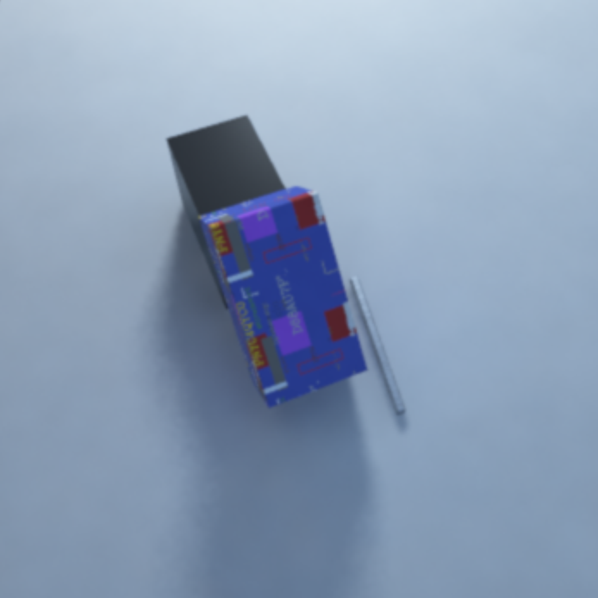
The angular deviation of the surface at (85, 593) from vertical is 90 deg.
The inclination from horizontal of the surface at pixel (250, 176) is 0 deg.
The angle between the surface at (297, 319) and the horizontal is 49 deg.
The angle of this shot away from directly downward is 34 deg.
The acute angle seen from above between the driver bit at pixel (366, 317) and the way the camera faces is 10 deg.
